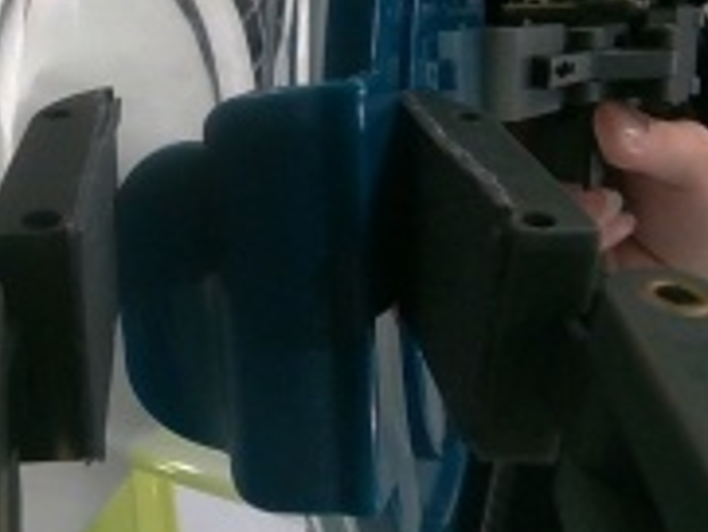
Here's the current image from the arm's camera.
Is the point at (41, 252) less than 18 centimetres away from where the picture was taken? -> Yep.
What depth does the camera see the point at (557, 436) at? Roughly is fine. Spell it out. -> Nine centimetres.
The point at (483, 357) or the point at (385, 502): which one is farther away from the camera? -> The point at (385, 502).
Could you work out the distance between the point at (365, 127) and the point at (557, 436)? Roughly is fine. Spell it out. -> Four centimetres.
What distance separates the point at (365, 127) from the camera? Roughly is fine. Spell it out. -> Ten centimetres.
